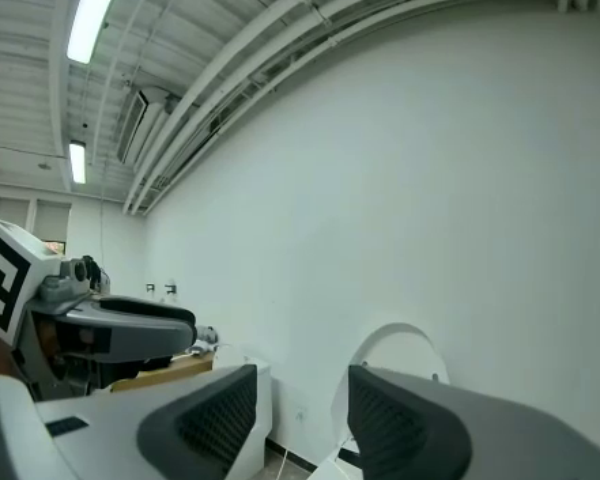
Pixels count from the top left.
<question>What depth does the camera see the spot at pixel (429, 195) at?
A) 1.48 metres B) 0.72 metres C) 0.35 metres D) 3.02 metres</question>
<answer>B</answer>
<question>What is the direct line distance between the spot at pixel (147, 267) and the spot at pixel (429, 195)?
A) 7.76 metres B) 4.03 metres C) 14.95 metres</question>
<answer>B</answer>
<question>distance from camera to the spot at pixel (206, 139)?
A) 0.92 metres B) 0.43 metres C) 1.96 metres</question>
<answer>C</answer>
